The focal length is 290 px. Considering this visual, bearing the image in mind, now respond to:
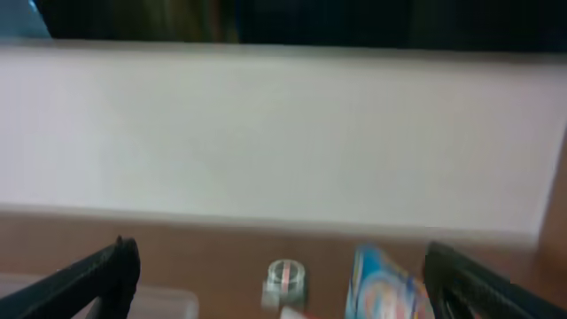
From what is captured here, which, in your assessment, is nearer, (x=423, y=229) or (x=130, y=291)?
(x=130, y=291)

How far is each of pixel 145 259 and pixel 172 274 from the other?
7.5 centimetres

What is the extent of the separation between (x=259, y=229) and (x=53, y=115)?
19.99 inches

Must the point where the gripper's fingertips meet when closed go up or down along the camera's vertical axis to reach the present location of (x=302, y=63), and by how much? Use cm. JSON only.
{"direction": "up", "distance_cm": 22.3}

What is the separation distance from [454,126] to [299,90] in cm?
32.5

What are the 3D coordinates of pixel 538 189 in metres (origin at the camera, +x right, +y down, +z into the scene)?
(0.544, 0.065, 0.602)

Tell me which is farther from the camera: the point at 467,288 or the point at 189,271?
the point at 189,271

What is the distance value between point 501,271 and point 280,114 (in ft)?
1.714

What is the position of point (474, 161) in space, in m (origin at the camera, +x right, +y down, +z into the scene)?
(0.405, 0.007, 0.597)

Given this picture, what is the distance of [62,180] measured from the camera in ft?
2.104

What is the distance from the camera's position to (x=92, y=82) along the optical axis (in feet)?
1.947

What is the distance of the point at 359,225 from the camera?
636mm

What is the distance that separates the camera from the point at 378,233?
63.7 centimetres

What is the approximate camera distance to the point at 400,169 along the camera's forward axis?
60.8 centimetres

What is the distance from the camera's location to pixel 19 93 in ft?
1.988

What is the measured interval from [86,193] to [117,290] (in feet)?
2.249

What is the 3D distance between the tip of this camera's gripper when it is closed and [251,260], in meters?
0.474

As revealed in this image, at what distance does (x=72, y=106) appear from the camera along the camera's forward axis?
606 millimetres

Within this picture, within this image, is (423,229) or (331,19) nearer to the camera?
(331,19)

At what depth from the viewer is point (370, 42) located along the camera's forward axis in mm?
568

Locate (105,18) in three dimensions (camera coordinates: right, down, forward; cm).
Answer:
(-35.3, -28.3, 57.5)

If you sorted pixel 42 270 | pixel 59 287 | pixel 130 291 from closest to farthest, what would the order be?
pixel 59 287, pixel 130 291, pixel 42 270

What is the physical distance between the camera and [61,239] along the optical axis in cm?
56.9

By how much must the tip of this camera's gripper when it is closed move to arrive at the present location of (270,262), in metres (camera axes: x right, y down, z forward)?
(-0.019, 0.160, 0.441)

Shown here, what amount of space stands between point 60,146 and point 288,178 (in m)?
0.505

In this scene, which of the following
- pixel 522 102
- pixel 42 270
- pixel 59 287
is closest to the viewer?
pixel 59 287

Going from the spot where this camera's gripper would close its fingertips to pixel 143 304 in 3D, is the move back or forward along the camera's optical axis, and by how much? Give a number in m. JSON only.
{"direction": "forward", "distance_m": 0.316}
